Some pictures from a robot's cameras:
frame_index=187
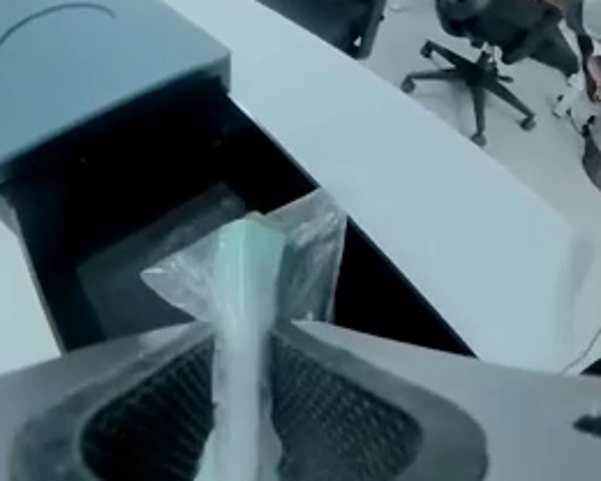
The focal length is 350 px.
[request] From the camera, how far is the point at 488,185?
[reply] Roughly 0.248 metres
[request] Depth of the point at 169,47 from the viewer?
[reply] Roughly 0.160 metres
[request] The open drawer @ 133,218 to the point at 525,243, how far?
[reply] Roughly 0.263 metres
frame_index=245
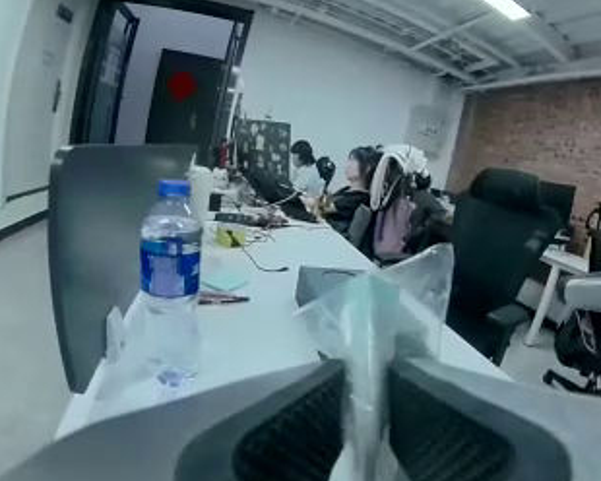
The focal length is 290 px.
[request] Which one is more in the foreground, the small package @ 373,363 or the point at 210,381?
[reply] The small package @ 373,363
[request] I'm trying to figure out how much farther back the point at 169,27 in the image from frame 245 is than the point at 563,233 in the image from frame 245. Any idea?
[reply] Roughly 1.072 metres
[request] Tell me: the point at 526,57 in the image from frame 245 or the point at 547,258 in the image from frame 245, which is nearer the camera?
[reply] The point at 547,258 in the image from frame 245
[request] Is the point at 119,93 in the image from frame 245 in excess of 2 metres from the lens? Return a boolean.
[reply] True
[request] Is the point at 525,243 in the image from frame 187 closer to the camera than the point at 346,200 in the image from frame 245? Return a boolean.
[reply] True
